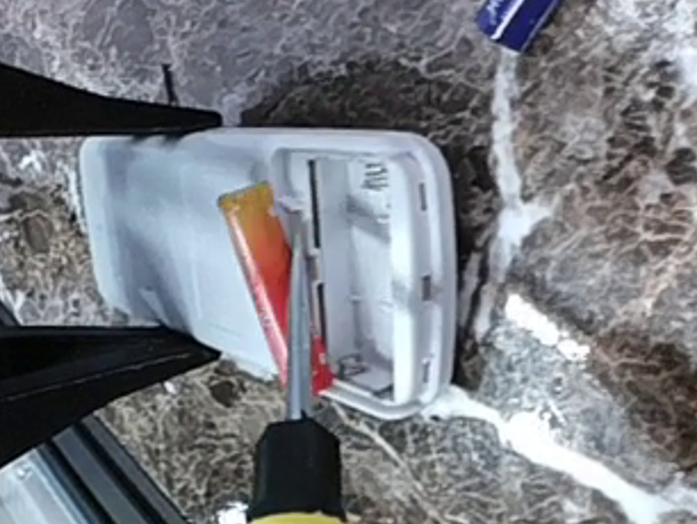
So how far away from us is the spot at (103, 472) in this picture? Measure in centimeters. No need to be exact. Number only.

29

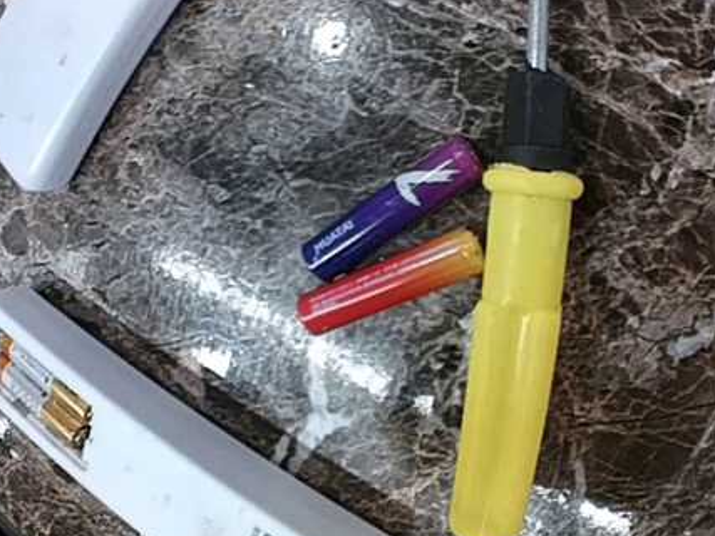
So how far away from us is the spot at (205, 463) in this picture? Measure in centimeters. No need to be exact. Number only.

13

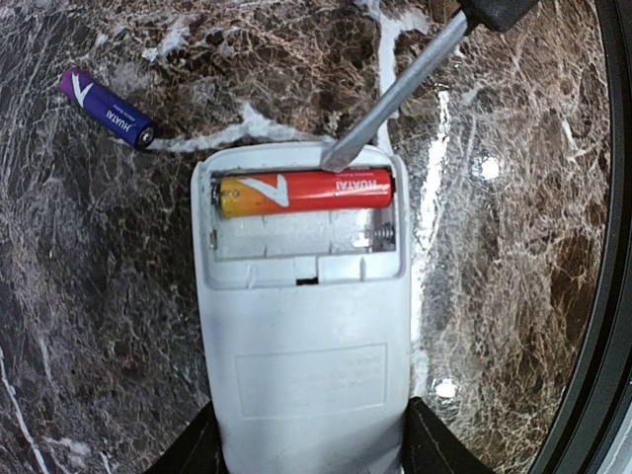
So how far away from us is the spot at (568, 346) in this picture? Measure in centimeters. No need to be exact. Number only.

10

